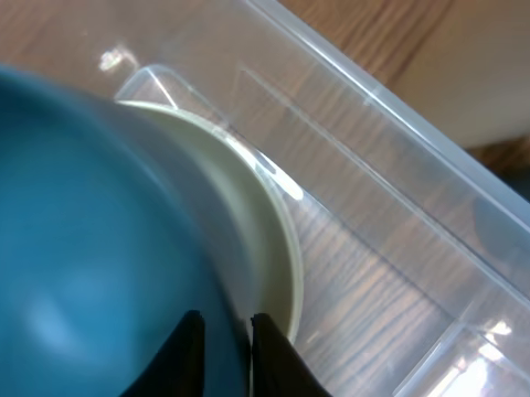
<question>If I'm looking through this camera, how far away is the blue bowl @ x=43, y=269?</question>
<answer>From the lens, the blue bowl @ x=43, y=269 is about 0.115 m away.</answer>
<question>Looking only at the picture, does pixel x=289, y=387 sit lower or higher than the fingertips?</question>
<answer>In the picture, pixel x=289, y=387 appears lower than the fingertips.</answer>
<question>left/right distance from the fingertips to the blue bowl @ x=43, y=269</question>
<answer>Compared with the fingertips, the blue bowl @ x=43, y=269 sits off to the side by 0.059 m to the left.</answer>
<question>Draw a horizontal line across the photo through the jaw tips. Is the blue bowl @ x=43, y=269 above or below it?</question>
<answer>In the photo, the blue bowl @ x=43, y=269 is above the jaw tips.</answer>
